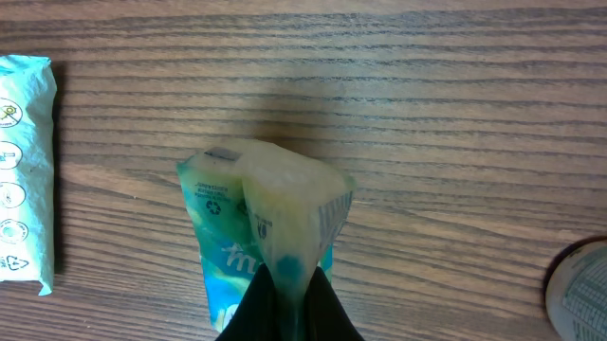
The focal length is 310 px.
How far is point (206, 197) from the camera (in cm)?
9.6
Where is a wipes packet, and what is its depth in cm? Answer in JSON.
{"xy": [28, 88], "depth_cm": 14.0}
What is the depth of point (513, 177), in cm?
16.3
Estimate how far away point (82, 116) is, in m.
0.163
